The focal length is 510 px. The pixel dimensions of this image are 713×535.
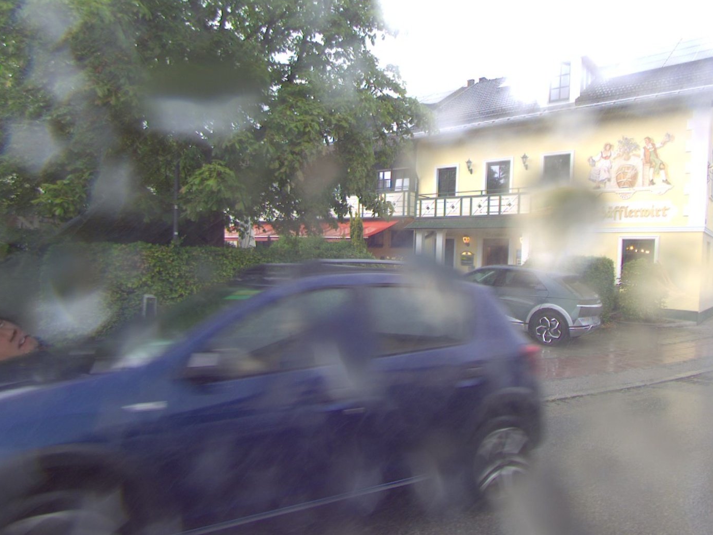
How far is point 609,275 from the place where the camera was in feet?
56.3

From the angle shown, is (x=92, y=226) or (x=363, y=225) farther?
(x=363, y=225)

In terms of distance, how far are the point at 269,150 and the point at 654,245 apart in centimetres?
1409

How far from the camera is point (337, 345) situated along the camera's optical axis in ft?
14.4

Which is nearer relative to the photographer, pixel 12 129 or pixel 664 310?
pixel 12 129

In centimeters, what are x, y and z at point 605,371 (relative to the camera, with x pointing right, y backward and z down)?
(415, -838, 166)

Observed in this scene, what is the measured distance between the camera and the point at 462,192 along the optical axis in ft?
63.3

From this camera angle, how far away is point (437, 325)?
3160 millimetres

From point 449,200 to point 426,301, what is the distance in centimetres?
1681

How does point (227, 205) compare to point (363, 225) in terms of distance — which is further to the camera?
point (363, 225)

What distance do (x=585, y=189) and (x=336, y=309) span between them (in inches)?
676

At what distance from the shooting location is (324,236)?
21821 millimetres

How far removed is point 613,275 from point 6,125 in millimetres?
16995

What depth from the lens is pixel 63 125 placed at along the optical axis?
7.16m

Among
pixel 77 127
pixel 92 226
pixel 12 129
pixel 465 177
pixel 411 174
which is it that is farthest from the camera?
pixel 411 174

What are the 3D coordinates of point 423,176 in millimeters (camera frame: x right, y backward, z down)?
(2922, -22157, -3789)

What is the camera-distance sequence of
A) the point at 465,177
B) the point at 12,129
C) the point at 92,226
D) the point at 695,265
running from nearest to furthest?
1. the point at 12,129
2. the point at 92,226
3. the point at 695,265
4. the point at 465,177

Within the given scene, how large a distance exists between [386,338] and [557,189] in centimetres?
1559

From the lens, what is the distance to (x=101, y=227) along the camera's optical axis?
1091 centimetres

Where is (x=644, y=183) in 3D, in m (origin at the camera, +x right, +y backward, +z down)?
(9.44, -16.57, -2.64)

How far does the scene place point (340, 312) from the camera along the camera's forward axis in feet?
9.57

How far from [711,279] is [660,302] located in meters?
5.17

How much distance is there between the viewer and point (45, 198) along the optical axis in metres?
6.99
